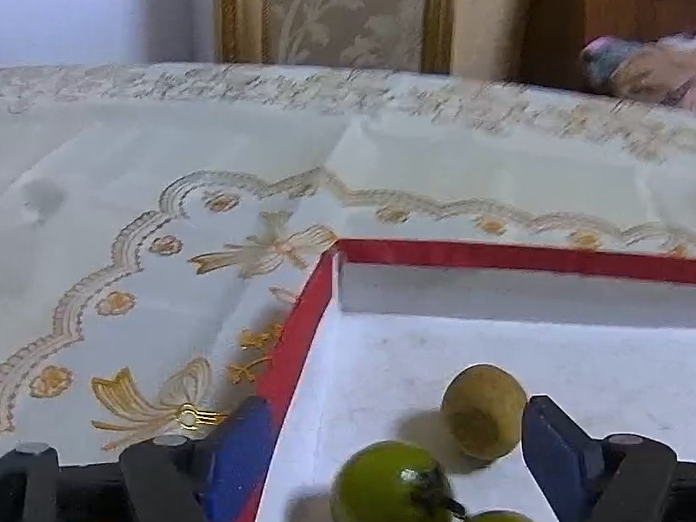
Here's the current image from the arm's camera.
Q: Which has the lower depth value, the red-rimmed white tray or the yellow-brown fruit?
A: yellow-brown fruit
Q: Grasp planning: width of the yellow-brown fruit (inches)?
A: 1.1
